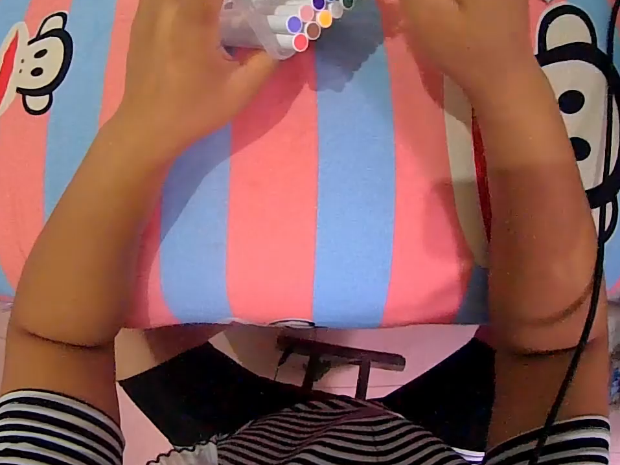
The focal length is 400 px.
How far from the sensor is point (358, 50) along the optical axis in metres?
0.27

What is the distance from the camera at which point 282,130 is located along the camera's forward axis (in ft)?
0.89

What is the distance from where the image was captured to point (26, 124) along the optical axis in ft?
0.92

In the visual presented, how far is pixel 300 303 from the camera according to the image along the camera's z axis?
0.30 metres

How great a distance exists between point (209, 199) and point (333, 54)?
0.14 meters

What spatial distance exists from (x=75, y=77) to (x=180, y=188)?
0.15 m

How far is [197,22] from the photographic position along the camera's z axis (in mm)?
163

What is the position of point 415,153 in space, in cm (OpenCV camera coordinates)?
(7.4, -5.1, 26.5)

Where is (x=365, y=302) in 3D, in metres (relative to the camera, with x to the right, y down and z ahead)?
(0.042, 0.052, 0.292)

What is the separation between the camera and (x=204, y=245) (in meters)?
0.28

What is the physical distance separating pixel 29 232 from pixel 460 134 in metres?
0.36

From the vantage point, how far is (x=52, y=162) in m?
0.29

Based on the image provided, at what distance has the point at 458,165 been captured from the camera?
0.870 feet

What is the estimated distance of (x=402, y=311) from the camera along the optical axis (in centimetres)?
29.6

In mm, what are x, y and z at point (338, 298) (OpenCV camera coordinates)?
(21, 48, 292)
